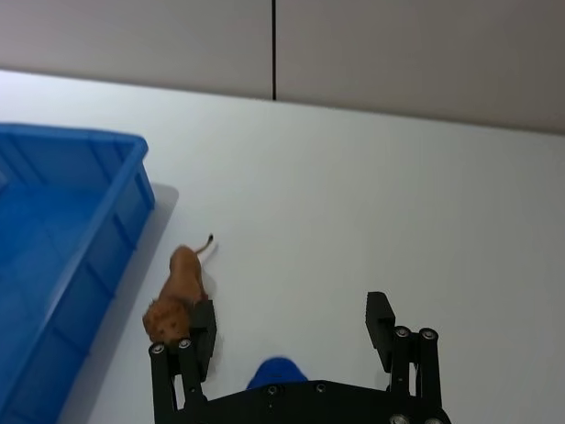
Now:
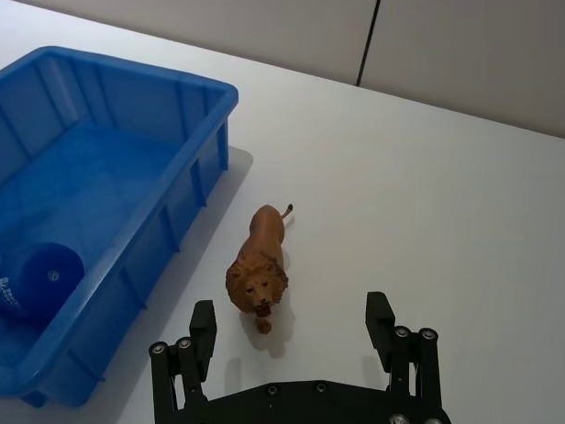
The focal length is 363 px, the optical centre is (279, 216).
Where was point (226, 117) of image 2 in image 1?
[139, 165]
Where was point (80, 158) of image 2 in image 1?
[13, 220]
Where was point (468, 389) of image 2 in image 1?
[371, 372]
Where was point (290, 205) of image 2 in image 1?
[210, 235]
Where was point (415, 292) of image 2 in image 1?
[327, 294]
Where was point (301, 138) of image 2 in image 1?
[222, 163]
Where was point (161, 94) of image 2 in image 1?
[78, 151]
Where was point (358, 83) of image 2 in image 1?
[274, 97]
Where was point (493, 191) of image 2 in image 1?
[397, 186]
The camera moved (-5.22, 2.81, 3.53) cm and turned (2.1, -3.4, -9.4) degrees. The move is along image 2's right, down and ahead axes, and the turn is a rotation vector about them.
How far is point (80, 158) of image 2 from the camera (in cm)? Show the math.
Match in image 1: (13, 220)
Lens distortion: small
Without the rotation = (13, 220) rotated by (-2.1, 3.4, 9.4) degrees = (47, 193)
Shift in y = 193 - 158 = 35 px
Pixels from centre = 193 - 216 = -23 px
Depth = (focal length · move down - pixels from centre · move ahead) / shift = (363 · 2.81 - (-23) · 3.53) / 35 = (1020.03 - (-81.19)) / 35 = 1101.22 / 35 = 31.5 cm
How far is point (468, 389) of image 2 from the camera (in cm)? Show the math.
Match in image 1: (371, 372)
Lens distortion: small
Without the rotation = (371, 372) rotated by (-2.1, 3.4, 9.4) degrees = (367, 406)
Shift in x = 367 - 468 = -101 px
Pixels from centre = 367 - 279 = 88 px
Depth = (focal length · move right - pixels from centre · move ahead) / shift = (363 · (-5.22) - 88 · 3.53) / (-101) = (-1894.86 - 310.64) / (-101) = -2205.5 / (-101) = 21.8 cm
